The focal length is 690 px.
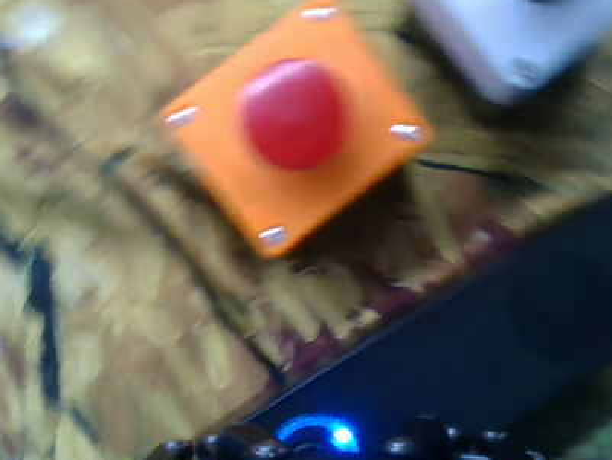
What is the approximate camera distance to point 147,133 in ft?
1.059

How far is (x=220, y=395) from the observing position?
31.5 cm

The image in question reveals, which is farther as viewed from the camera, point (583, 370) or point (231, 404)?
point (231, 404)

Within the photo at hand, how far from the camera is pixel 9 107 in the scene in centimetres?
32.5

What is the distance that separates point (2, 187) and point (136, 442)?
0.130 m

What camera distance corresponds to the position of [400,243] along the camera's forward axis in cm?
31.5

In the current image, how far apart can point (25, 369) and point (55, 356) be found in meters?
0.015

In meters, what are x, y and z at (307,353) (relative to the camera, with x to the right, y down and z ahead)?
(0.001, 0.057, 0.315)

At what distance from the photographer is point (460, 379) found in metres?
0.259

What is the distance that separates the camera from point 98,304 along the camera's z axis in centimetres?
32.0

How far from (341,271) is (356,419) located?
0.076 metres

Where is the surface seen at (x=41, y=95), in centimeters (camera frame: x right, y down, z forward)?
(-12.0, -6.1, 32.5)

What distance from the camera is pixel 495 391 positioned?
258mm

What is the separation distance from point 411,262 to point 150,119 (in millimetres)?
137

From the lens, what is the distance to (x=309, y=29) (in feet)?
0.856

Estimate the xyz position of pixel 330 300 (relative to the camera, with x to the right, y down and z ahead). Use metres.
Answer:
(0.011, 0.032, 0.314)

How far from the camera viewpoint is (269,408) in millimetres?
260

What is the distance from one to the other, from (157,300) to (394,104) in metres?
0.141

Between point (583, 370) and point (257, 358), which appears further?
point (257, 358)

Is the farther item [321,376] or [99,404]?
[99,404]

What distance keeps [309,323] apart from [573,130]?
15.2 cm
